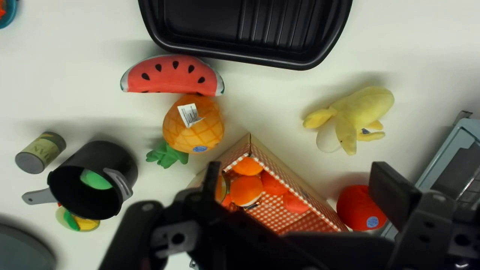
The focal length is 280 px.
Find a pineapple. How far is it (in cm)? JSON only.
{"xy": [195, 140], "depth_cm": 36.5}
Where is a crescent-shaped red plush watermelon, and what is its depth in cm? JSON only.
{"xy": [177, 73], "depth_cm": 36.4}
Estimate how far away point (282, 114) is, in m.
0.439
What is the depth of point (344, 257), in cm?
8.6
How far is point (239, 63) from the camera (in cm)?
39.7
